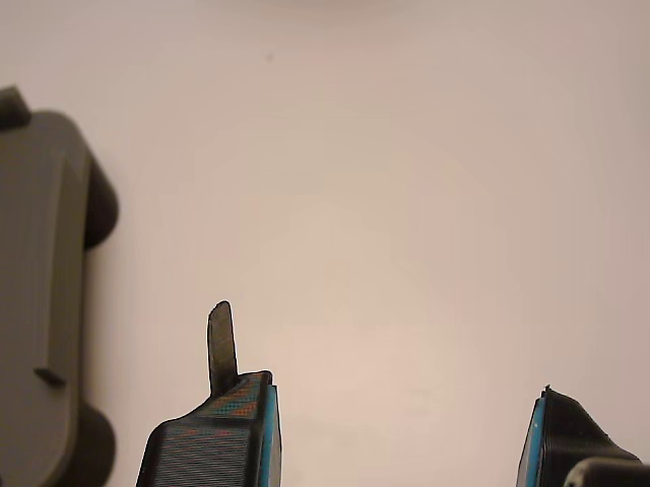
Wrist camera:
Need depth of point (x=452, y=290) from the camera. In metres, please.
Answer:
The camera is 0.300 metres from point (x=452, y=290).
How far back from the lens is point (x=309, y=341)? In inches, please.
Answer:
About 11.6 inches from the camera.
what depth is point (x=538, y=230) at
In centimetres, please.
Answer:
Somewhere near 31.0 centimetres.
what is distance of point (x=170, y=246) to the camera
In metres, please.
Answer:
I'd estimate 0.317 metres.
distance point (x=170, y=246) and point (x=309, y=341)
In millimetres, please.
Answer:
I get 80 millimetres.
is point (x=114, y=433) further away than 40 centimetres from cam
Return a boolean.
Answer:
False
